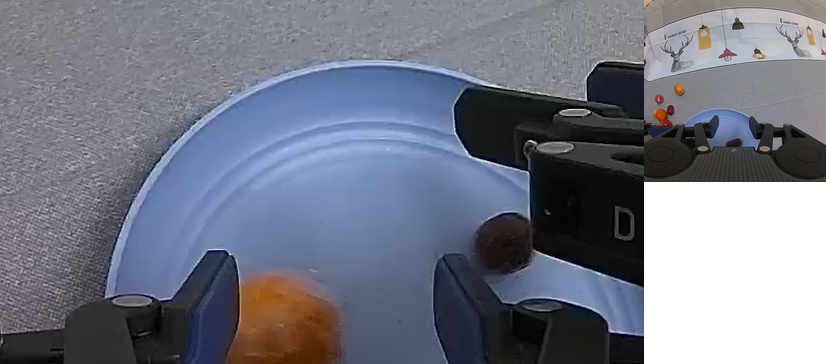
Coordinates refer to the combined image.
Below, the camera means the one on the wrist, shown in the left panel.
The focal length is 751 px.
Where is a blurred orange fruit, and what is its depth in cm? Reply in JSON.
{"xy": [280, 355], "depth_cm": 18.1}
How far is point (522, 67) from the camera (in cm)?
32.6
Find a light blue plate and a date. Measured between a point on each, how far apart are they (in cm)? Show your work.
Light blue plate: pixel (322, 141), depth: about 26.1 cm
Date: pixel (502, 242), depth: about 25.1 cm
Offset across the image: about 7.2 cm
Depth offset = 26.1 - 25.1 = 1.0 cm
Total distance = sqrt(offset across the image^2 + depth offset^2) = sqrt(7.2^2 + 1.0^2) = 7.3 cm
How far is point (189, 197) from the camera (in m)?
0.23
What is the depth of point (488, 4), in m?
0.35
